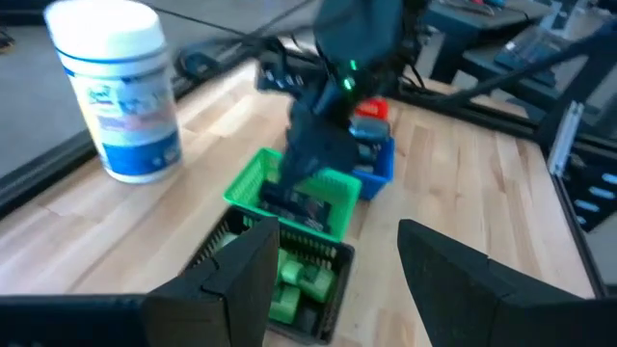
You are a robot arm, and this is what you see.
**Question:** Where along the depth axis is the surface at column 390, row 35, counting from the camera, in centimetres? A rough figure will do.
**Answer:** 24 cm.

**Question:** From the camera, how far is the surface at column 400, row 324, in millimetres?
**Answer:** 375 mm.

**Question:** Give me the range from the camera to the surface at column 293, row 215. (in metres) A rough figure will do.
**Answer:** 0.44 m.

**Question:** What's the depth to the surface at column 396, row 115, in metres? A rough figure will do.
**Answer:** 0.76 m.

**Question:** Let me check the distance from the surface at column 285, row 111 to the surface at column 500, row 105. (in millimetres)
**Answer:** 579 mm.

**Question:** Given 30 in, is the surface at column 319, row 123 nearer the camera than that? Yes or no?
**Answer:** Yes.

